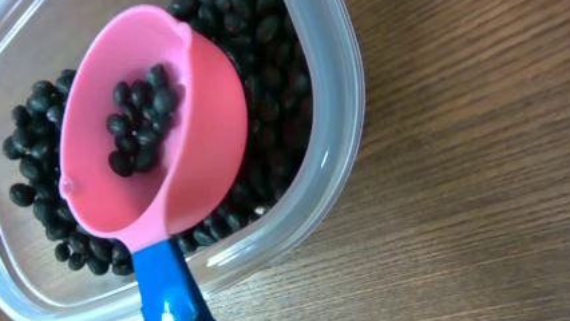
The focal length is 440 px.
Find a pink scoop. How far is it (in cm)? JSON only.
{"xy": [202, 143], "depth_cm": 12.2}
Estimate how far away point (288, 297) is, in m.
0.191
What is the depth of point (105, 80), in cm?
16.1
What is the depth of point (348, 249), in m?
0.175
